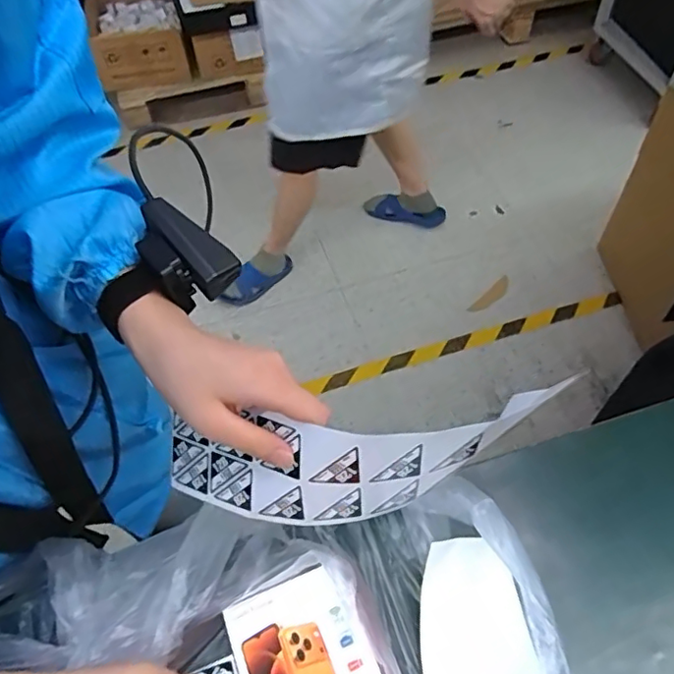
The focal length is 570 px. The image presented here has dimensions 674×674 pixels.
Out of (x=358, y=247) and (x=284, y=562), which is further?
(x=358, y=247)

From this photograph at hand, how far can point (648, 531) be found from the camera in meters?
0.465

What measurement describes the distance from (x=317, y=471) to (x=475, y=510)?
0.485ft

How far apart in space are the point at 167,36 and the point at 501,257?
1319 millimetres

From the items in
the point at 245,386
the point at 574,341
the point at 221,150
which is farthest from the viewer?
the point at 221,150

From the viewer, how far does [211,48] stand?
196.7 cm

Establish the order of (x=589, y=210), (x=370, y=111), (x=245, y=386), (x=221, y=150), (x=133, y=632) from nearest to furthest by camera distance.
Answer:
(x=245, y=386), (x=133, y=632), (x=370, y=111), (x=589, y=210), (x=221, y=150)

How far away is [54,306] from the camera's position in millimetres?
369

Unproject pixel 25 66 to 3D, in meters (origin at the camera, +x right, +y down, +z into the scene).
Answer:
(-0.188, -0.163, 0.342)

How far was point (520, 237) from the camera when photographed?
66.18 inches

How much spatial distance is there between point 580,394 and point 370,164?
924mm

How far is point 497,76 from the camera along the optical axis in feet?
7.317

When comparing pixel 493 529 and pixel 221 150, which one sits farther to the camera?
pixel 221 150

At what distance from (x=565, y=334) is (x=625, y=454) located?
102.9cm

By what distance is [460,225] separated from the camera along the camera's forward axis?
1749 mm

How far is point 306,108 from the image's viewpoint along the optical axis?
1.138 metres

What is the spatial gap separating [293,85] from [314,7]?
0.147 metres

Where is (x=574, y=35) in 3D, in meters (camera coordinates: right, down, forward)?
(0.946, -1.200, 2.267)

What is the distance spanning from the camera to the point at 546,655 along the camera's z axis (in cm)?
35.9

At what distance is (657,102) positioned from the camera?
1.873 meters

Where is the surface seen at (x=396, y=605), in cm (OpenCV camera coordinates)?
(4.6, 21.0, 44.5)

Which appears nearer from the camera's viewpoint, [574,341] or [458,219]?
[574,341]

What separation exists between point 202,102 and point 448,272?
1135 millimetres
